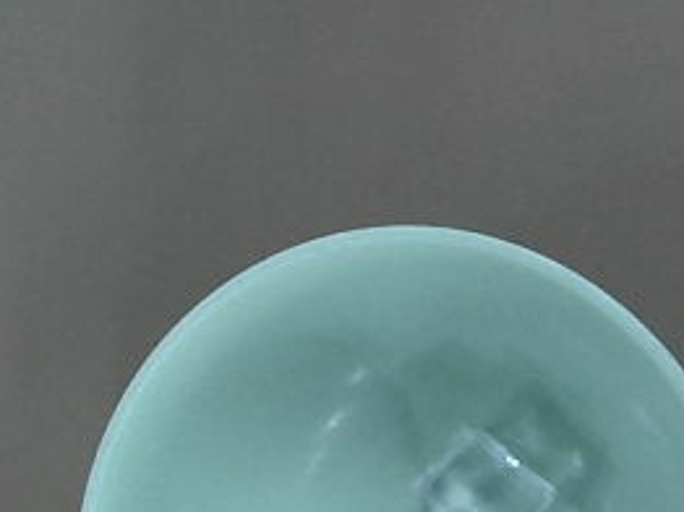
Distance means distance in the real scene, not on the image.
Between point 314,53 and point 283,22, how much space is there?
0.045ft

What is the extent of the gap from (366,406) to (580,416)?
5.0 centimetres

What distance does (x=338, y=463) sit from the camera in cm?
28.6

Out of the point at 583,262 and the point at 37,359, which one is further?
the point at 37,359

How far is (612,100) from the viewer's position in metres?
0.295

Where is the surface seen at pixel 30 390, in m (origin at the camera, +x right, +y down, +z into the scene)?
(-0.085, 0.037, 0.330)

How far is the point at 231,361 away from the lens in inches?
10.37

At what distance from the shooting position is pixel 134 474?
25.9 cm

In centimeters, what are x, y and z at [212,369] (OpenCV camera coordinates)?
(-2.8, 2.4, 26.2)

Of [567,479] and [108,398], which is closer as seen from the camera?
[567,479]

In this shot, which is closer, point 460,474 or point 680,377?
point 680,377

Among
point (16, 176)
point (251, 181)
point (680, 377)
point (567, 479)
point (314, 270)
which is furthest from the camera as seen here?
point (16, 176)

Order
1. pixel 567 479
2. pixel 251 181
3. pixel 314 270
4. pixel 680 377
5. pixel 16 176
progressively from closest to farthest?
pixel 680 377
pixel 314 270
pixel 567 479
pixel 251 181
pixel 16 176

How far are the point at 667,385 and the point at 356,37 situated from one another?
0.136 metres

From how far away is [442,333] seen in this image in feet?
0.877

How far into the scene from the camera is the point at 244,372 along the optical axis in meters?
0.267

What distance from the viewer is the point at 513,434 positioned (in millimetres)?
278

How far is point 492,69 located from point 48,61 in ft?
0.430

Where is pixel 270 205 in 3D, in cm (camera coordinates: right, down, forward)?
(-1.9, -1.4, 31.8)

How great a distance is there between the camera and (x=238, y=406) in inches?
10.66

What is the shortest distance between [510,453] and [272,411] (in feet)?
0.180

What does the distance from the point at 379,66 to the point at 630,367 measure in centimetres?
11.7

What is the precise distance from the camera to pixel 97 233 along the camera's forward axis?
333mm
